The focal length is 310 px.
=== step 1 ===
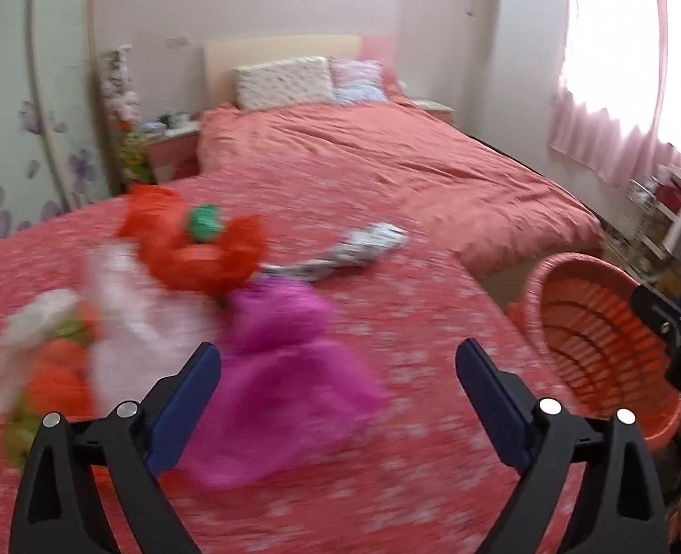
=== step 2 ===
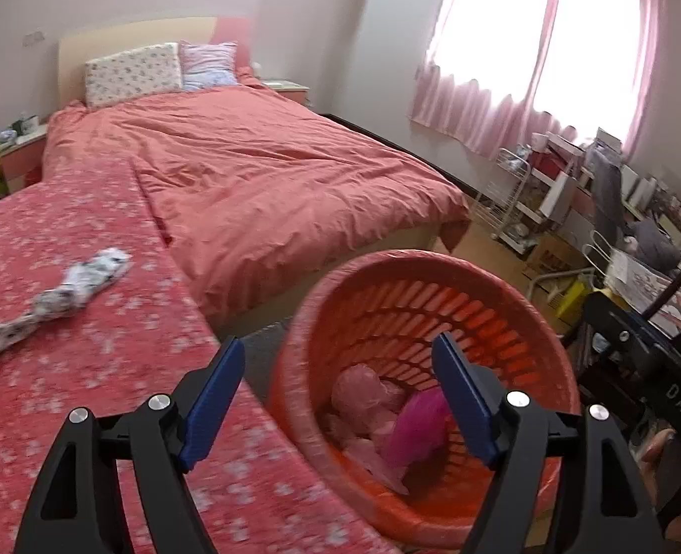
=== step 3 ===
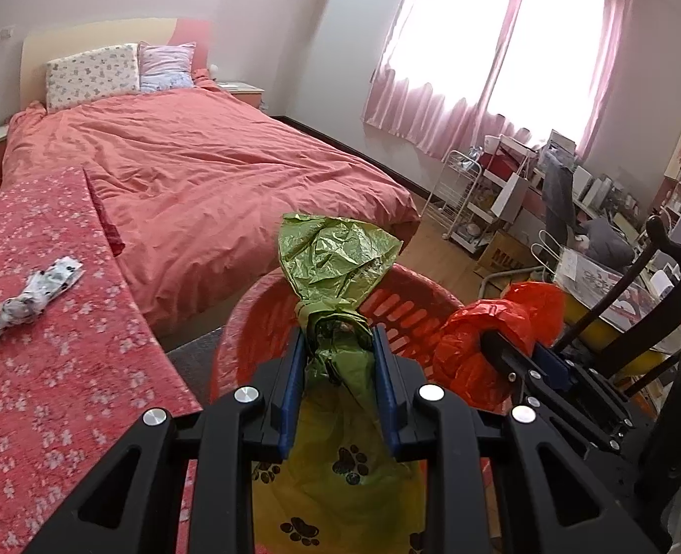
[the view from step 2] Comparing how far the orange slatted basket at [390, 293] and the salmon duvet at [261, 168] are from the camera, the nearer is the orange slatted basket.
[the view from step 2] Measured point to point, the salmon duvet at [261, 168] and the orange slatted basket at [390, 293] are 0.743 m apart.
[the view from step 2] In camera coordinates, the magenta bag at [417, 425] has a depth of 0.322 m.
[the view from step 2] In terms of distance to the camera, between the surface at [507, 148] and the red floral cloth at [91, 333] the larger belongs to the surface at [507, 148].
